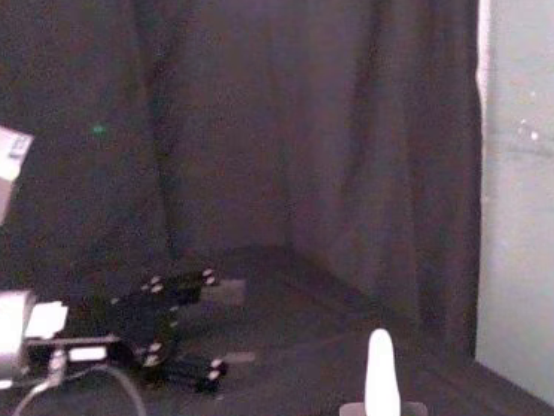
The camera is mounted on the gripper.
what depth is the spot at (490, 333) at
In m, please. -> 0.951
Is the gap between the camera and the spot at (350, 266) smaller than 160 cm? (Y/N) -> Y.
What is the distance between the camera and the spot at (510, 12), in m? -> 0.817
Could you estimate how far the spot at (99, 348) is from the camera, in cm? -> 41.6
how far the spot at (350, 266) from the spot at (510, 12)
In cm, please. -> 46.3
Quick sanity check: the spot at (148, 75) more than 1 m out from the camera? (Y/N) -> N.
